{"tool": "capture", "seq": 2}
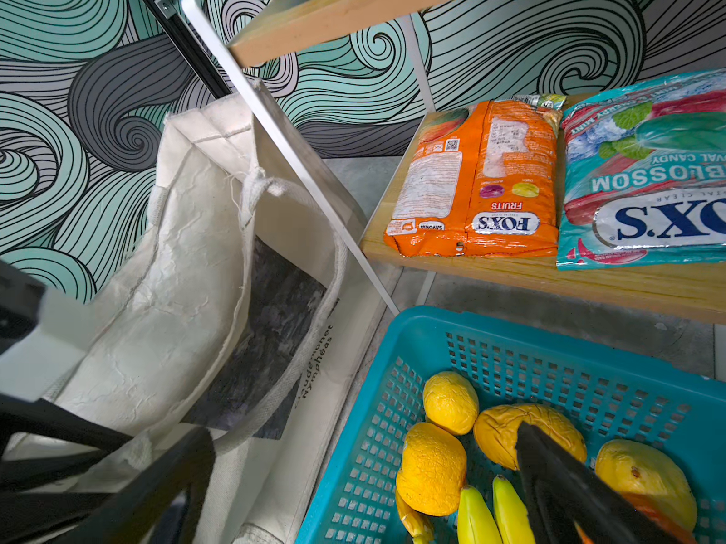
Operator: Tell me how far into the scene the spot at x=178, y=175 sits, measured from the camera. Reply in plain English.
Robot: The range from the camera to the spot at x=178, y=175 is 10.5 inches.
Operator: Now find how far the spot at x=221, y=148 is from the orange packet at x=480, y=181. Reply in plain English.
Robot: The segment joining the orange packet at x=480, y=181 and the spot at x=221, y=148 has a length of 8.7 inches.
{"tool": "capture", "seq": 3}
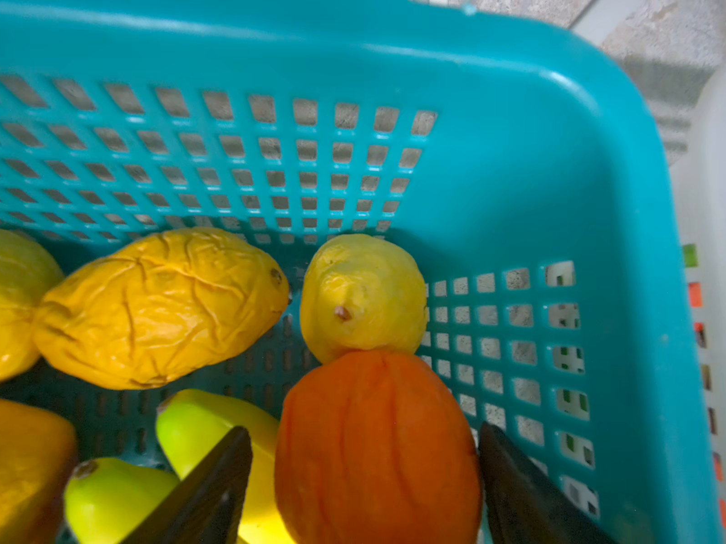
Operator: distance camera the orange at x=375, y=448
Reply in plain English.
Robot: The orange at x=375, y=448 lies at roughly 2.9 inches from the camera.
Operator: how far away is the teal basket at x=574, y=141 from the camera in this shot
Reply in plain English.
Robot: The teal basket at x=574, y=141 appears at a camera distance of 3.0 inches.
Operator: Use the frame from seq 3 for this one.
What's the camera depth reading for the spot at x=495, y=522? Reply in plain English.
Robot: In camera coordinates, the spot at x=495, y=522 has a depth of 3.3 inches.
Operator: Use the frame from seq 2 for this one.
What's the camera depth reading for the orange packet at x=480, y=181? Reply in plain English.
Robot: The orange packet at x=480, y=181 has a depth from the camera of 9.5 inches.
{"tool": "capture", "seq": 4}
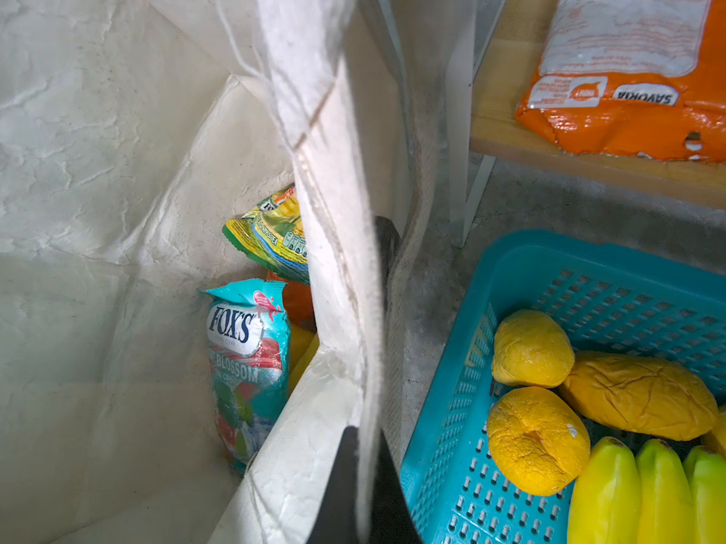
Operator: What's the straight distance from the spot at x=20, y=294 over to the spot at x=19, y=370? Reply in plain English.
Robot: The direct distance between the spot at x=20, y=294 and the spot at x=19, y=370 works out to 1.7 inches.
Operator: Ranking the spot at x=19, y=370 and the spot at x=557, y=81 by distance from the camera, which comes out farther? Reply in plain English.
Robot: Comparing how far the spot at x=19, y=370 and the spot at x=557, y=81 are from the camera, the farther is the spot at x=19, y=370.
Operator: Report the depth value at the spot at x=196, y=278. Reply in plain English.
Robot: The spot at x=196, y=278 is at a depth of 10.8 inches.
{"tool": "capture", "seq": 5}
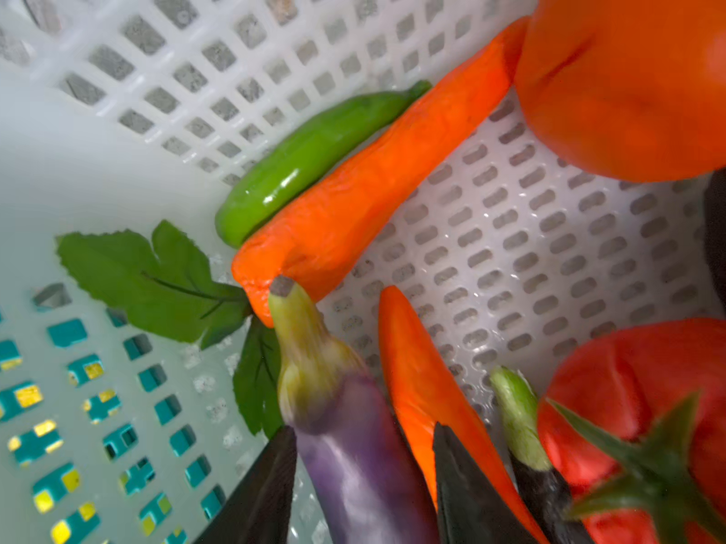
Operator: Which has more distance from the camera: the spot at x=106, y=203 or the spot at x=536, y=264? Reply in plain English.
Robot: Measured from the camera, the farther of the spot at x=536, y=264 and the spot at x=106, y=203 is the spot at x=536, y=264.
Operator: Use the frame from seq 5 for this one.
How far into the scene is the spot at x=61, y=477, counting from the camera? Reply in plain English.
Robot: The z-distance from the camera to the spot at x=61, y=477 is 2.8 inches.
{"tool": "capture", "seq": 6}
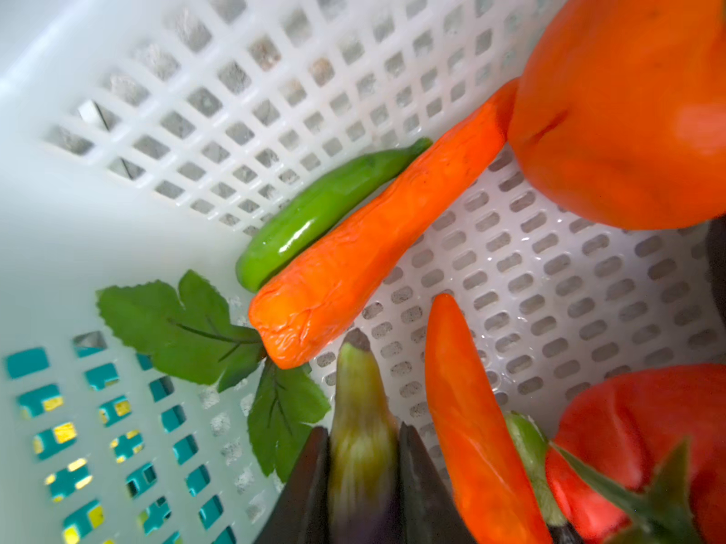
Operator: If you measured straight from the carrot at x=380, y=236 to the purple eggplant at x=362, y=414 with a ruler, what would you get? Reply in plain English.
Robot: The segment joining the carrot at x=380, y=236 and the purple eggplant at x=362, y=414 has a length of 2.3 inches.
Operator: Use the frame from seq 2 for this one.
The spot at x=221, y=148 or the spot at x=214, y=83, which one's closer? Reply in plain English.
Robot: Between the spot at x=221, y=148 and the spot at x=214, y=83, the nearer to the camera turns out to be the spot at x=221, y=148.
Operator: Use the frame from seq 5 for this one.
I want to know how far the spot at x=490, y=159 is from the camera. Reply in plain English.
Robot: The spot at x=490, y=159 lies at roughly 5.0 inches from the camera.
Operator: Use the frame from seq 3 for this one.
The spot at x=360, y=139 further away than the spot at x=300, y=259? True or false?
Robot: false
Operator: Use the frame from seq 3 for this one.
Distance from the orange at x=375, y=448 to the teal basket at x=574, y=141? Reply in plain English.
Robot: Straight-line distance, the teal basket at x=574, y=141 to the orange at x=375, y=448: 3.3 inches.
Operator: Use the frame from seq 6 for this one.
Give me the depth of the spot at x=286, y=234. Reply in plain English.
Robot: The camera is separated from the spot at x=286, y=234 by 5.0 inches.
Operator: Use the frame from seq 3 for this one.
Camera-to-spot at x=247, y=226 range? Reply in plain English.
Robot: The distance from the camera to the spot at x=247, y=226 comes out to 4.9 inches.
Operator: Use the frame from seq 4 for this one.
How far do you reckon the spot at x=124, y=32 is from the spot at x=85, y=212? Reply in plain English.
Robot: Straight-line distance, the spot at x=124, y=32 to the spot at x=85, y=212: 4.2 inches.
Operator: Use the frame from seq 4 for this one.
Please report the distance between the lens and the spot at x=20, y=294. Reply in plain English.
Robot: The estimated depth of the spot at x=20, y=294 from the camera is 7.2 inches.
